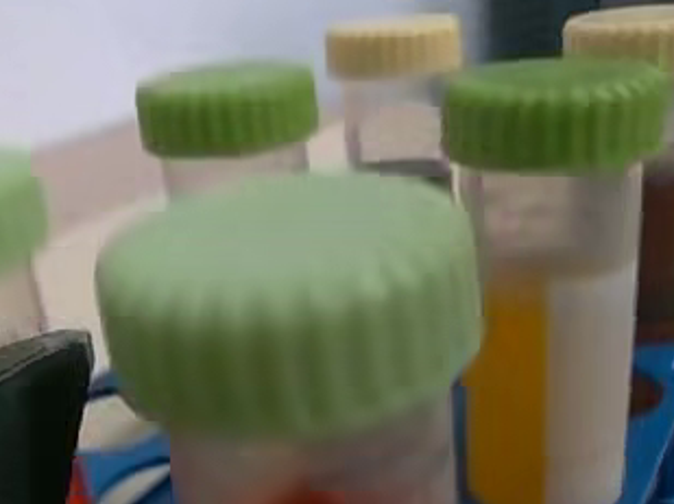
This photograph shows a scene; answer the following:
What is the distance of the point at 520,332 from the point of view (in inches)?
5.74

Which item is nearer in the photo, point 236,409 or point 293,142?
point 236,409

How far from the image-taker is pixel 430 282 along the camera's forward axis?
74 mm

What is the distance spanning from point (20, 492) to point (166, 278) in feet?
0.080

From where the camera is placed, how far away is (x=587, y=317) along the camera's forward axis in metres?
0.142

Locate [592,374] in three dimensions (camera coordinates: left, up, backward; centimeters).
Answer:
(-4.3, -2.1, -14.6)

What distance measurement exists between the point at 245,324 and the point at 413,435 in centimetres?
2.4

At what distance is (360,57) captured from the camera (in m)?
0.216

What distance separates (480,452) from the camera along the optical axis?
15.8 cm

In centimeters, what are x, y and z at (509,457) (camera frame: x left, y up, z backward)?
(-3.1, -3.7, -15.4)

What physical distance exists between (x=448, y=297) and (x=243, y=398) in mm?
20

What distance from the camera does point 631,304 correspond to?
5.85 inches

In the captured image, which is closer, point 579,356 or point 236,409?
point 236,409

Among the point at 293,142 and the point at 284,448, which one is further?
the point at 293,142

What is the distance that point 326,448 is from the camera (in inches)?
3.15

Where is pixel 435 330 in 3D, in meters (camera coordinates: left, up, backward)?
(-0.008, -0.007, -0.075)

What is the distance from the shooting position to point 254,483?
0.081 metres

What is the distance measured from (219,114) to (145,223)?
7.0 centimetres

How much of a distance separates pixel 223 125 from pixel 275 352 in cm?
9.4

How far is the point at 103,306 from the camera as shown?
0.077 m

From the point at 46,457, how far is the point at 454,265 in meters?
0.045
